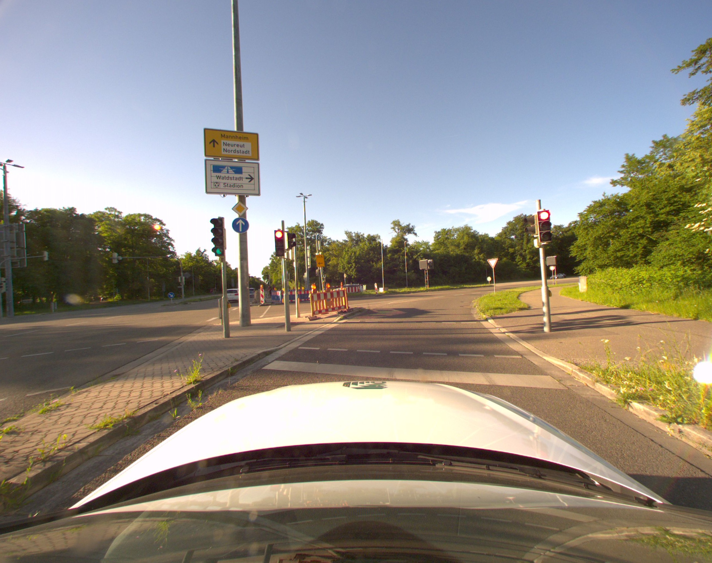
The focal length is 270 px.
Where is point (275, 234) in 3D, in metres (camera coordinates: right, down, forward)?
(-2.65, -1.39, 8.25)

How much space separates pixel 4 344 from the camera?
26.7ft

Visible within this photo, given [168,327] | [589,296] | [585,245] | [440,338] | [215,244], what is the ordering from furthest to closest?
[585,245], [589,296], [168,327], [215,244], [440,338]

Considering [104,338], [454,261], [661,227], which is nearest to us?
[104,338]

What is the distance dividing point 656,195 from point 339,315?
2546 cm

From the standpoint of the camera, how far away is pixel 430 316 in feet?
36.1

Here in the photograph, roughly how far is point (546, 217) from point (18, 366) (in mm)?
12519

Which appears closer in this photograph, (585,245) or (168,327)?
(168,327)

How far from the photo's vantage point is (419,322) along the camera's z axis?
9560mm

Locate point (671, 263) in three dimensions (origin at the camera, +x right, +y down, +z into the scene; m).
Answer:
(13.75, -0.73, 11.80)

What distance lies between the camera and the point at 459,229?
77457mm

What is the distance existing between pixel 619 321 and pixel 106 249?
73964 mm

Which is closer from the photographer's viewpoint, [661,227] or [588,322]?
[588,322]

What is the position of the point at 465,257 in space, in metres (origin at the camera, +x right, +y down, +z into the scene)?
(29.17, -6.21, 74.31)

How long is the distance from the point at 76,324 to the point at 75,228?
4615 centimetres

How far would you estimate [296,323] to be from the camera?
10095 millimetres

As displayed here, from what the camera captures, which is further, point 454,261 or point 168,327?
point 454,261

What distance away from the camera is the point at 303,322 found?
33.9 ft

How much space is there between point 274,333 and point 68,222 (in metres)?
59.4

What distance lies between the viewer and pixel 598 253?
21227 mm

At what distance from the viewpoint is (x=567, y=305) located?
11.6m

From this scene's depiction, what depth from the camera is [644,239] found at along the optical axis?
19263mm

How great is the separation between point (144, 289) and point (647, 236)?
78.2 metres
